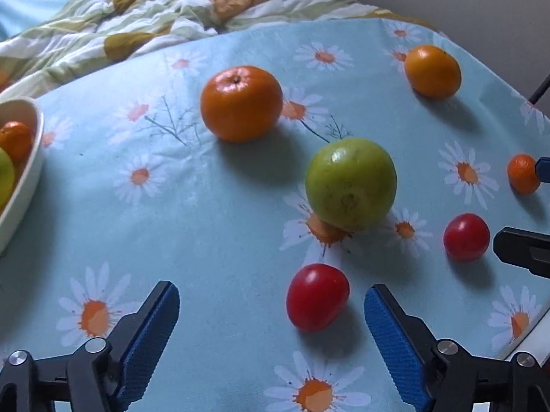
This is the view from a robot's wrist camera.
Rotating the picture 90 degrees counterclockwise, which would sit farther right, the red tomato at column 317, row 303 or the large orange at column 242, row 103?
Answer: the red tomato
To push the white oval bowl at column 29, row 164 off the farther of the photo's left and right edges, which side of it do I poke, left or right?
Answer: left
